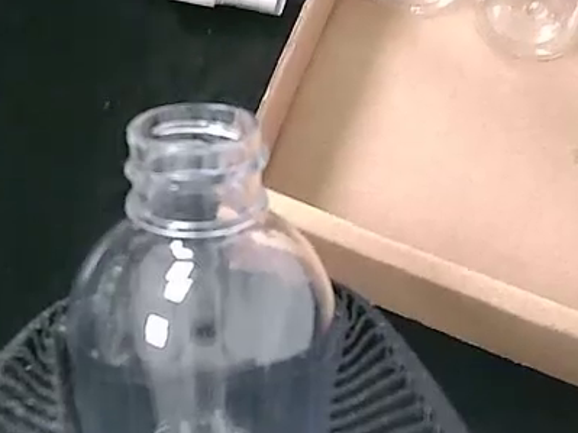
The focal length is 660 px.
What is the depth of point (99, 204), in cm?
22.2
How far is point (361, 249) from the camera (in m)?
0.159
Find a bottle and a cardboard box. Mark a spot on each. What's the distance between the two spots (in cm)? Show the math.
Bottle: at (231, 346), depth ≈ 10.1 cm
Cardboard box: at (465, 184), depth ≈ 22.1 cm
Offset across the image ≈ 8.5 cm
Depth offset = 22.1 − 10.1 = 12.0 cm
Total distance = √(offset across the image² + depth offset²) = √(8.5² + 12.0²) = 14.7 cm
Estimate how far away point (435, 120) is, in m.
0.228
